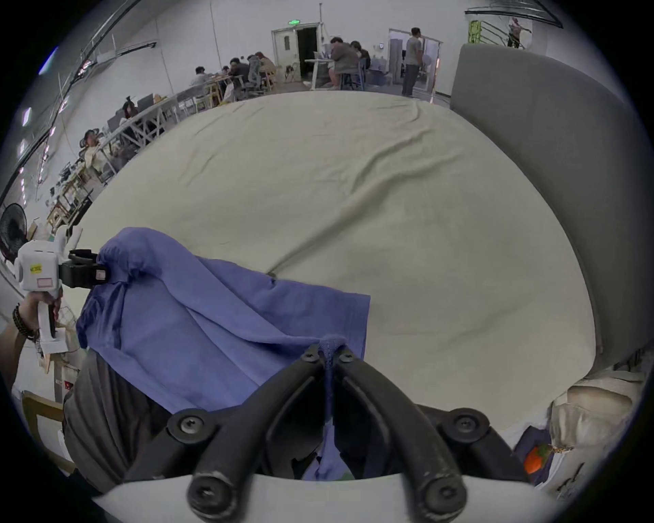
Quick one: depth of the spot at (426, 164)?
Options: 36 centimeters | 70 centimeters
36 centimeters

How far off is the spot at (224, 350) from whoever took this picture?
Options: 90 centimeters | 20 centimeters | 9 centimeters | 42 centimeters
20 centimeters

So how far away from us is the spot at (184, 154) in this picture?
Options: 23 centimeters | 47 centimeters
47 centimeters

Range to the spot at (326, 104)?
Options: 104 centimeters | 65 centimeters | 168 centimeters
65 centimeters

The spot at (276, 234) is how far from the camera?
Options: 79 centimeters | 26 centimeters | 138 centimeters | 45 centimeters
26 centimeters

